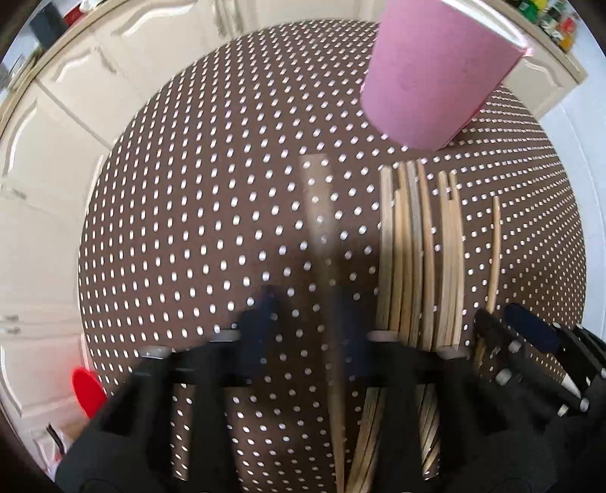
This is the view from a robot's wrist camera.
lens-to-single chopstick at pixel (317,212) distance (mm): 136
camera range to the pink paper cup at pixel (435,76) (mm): 76
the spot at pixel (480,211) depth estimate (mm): 136
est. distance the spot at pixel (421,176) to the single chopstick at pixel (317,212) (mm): 76
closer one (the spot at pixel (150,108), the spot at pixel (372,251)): spot at pixel (372,251)
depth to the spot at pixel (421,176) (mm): 140
